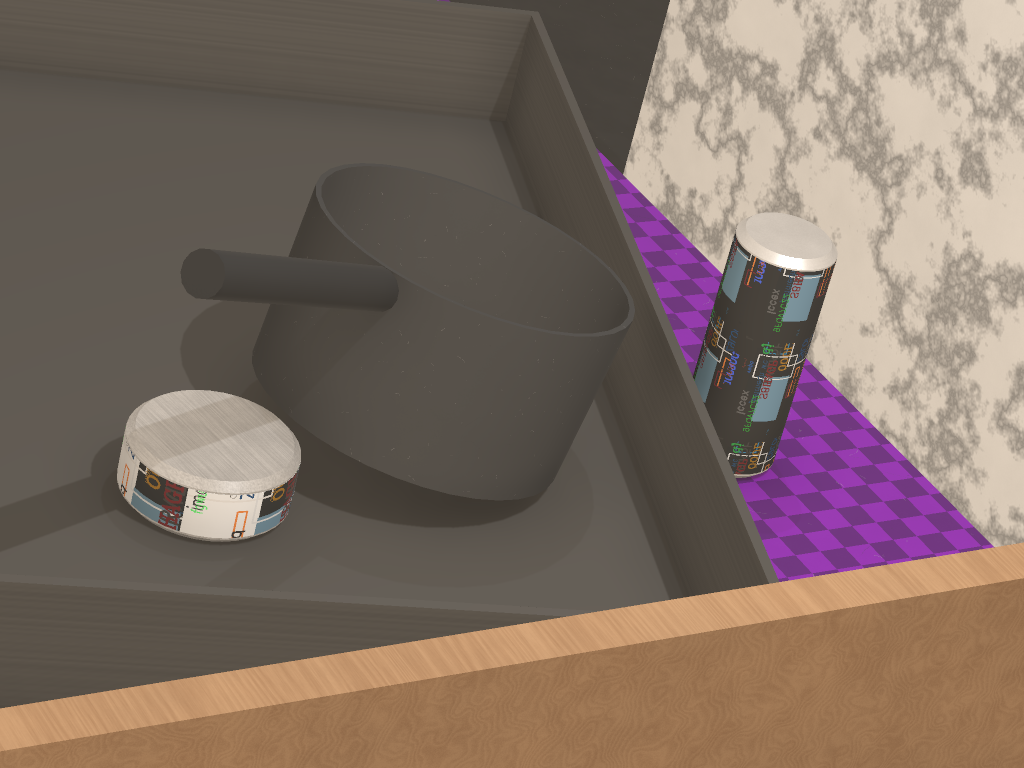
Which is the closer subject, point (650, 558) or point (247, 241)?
point (650, 558)

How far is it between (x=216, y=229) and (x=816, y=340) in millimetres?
499

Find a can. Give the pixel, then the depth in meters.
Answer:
(208, 465), 1.597 meters

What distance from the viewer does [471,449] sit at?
64.12 inches

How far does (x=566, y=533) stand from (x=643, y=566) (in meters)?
0.042

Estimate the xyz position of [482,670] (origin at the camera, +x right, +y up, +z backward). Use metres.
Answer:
(-0.010, -0.098, -1.161)

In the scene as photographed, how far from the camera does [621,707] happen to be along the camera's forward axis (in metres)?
1.210

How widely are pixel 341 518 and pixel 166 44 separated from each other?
431mm

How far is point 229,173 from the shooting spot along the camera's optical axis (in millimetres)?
1912

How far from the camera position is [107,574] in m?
1.566

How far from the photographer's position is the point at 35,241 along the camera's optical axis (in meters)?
1.803

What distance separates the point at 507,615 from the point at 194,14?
23.57 inches

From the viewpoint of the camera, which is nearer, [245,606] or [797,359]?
[245,606]

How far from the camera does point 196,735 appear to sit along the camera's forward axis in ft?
3.638

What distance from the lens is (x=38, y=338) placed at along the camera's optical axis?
5.654 feet

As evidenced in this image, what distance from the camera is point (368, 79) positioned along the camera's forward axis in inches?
79.00

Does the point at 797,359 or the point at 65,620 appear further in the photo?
the point at 797,359

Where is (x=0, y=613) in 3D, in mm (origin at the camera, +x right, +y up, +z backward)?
(-216, -97, -1432)
